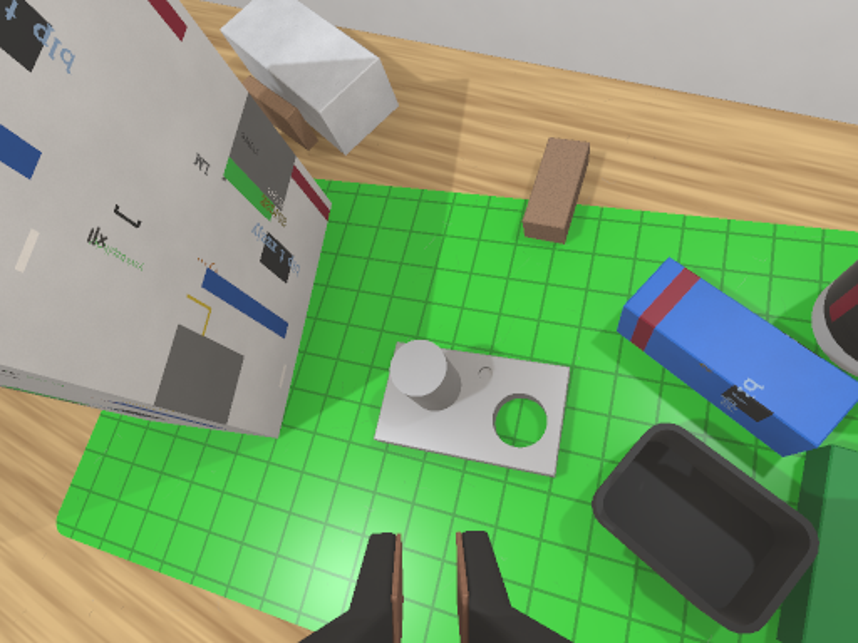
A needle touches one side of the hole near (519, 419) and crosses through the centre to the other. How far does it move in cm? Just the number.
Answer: 3
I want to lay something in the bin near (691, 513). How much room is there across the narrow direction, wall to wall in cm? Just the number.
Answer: 5
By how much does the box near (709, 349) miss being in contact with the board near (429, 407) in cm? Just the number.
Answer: 4
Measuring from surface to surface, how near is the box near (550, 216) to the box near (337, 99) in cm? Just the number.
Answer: 12
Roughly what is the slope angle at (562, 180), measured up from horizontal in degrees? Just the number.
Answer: 0
